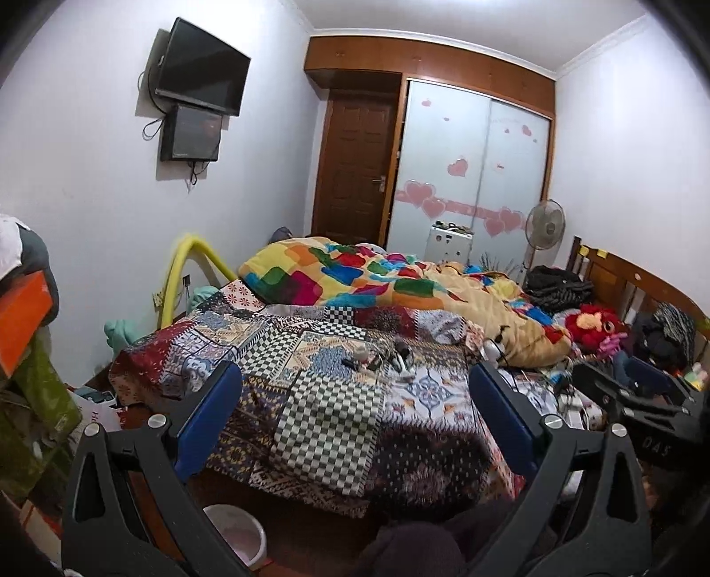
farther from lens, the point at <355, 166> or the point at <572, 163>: The point at <355, 166>.
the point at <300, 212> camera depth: 307 cm.
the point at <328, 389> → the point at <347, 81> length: 301 cm.
